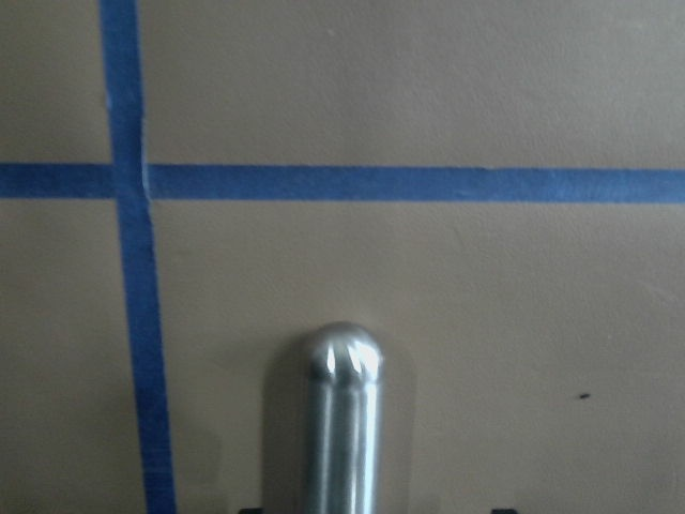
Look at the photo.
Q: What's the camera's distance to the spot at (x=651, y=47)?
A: Depth: 5.3 inches.
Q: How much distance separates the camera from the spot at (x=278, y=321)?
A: Roughly 5.9 inches.
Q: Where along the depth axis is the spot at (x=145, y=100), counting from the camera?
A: Approximately 5.2 inches.
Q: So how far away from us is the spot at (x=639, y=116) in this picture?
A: 5.4 inches.
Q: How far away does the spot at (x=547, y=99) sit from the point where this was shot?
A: Looks like 5.4 inches.
